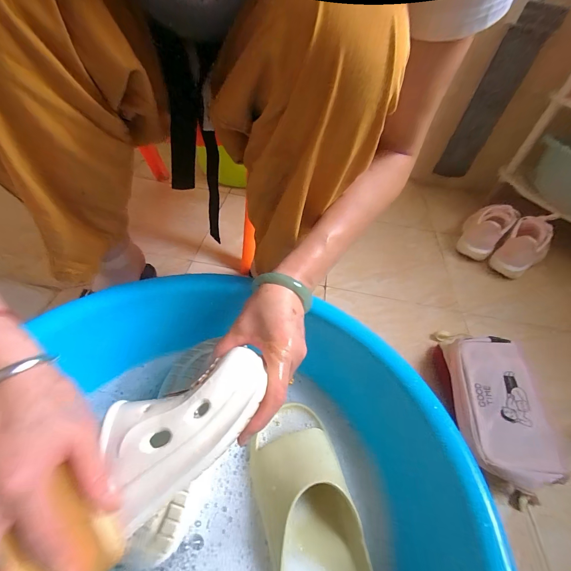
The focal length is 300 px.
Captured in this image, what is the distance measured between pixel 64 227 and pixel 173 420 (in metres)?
0.21

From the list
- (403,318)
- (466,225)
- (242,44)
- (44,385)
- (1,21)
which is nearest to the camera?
(1,21)

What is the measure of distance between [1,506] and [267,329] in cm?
20.6

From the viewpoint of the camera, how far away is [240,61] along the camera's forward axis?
0.771 ft

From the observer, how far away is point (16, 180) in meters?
0.23

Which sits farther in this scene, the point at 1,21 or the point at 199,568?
the point at 199,568

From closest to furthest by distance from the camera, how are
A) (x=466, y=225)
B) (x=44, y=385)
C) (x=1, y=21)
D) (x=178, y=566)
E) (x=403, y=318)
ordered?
(x=1, y=21) < (x=44, y=385) < (x=178, y=566) < (x=403, y=318) < (x=466, y=225)

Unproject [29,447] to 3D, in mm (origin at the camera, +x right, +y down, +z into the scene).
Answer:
(-164, 104, 178)

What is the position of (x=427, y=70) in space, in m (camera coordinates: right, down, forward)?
(0.117, -0.177, 0.261)

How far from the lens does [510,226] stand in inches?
29.46

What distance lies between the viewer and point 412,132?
30.9cm

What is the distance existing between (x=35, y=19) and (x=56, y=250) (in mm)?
193

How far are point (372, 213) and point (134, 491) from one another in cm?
34.7

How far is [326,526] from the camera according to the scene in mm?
298

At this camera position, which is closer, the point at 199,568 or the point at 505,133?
the point at 199,568

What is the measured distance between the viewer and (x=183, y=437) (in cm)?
22.6

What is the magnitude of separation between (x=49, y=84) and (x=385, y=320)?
0.60 metres

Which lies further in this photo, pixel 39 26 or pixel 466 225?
pixel 466 225

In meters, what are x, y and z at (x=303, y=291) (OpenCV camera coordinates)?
(0.018, 0.008, 0.305)

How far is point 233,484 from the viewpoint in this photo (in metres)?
0.32

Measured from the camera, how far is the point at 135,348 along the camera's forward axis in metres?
0.40

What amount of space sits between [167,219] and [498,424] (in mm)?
758

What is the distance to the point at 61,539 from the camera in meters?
0.17
